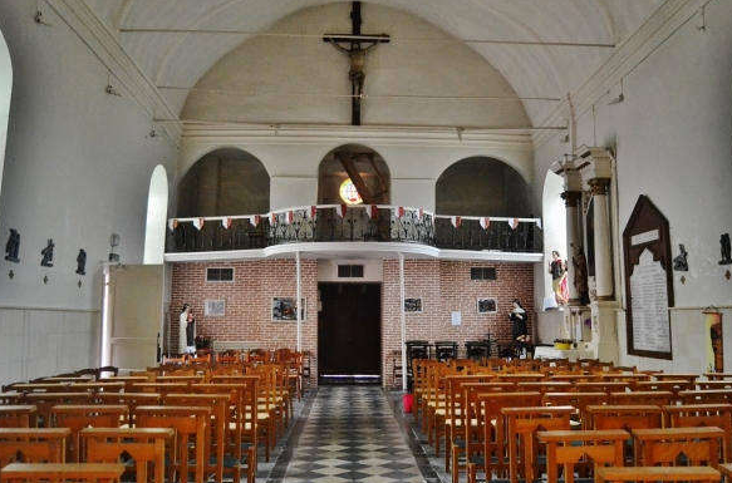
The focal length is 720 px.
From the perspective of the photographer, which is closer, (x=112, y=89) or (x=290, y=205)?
(x=112, y=89)

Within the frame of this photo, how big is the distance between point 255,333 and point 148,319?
628 cm

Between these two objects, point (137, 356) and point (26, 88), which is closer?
point (26, 88)

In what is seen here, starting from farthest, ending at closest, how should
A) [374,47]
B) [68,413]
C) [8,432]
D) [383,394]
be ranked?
[374,47] > [383,394] > [68,413] > [8,432]

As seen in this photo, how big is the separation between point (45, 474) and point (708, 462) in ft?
10.4

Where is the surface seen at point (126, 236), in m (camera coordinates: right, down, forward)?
(-4.91, -0.10, 14.71)

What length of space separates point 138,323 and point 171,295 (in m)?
6.51

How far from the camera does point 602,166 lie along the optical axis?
557 inches

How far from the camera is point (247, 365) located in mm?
10566

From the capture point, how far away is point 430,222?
18.9 meters

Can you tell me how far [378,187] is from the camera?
2350 centimetres

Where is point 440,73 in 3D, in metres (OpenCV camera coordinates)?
(2.02, -4.60, 19.56)

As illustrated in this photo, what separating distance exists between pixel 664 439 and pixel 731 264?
722 cm

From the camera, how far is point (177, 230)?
1891cm

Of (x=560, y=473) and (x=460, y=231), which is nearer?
(x=560, y=473)

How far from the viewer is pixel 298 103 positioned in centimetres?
1959

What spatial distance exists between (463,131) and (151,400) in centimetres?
1525

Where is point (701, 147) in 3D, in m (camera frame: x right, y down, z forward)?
(5.01, -1.41, 10.74)

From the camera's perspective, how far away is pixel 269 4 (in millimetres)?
17784

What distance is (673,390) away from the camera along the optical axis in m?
6.12

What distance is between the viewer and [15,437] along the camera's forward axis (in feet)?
12.4

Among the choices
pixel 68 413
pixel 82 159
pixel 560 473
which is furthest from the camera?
pixel 82 159

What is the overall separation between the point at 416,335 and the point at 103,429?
15905 millimetres
